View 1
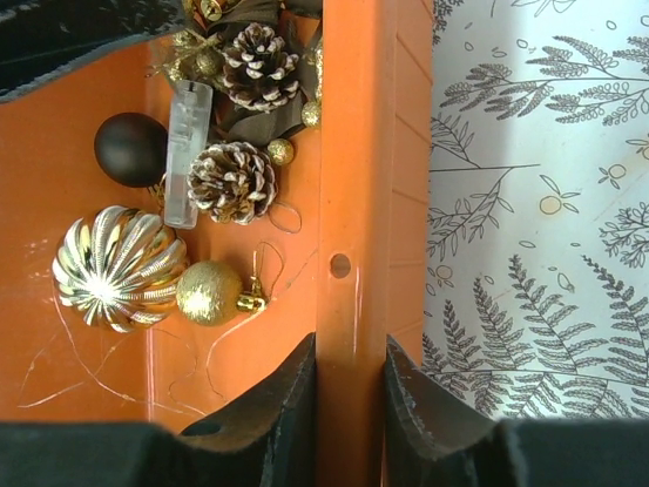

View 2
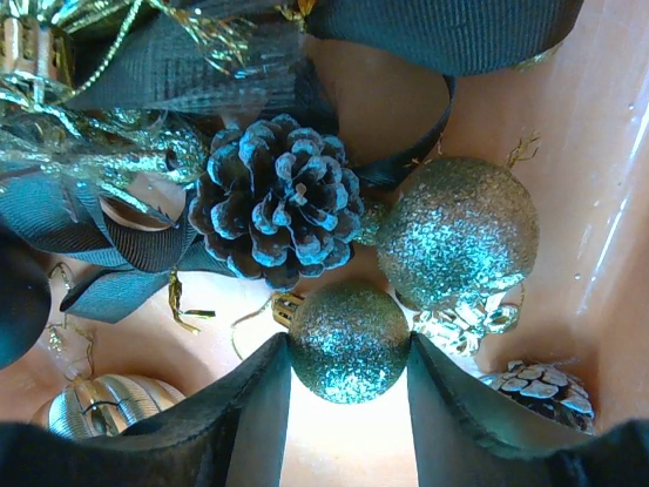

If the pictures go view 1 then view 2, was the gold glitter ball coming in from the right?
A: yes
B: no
B
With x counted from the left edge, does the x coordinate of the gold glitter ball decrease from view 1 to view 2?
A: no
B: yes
A
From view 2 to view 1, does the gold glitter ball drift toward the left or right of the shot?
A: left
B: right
A
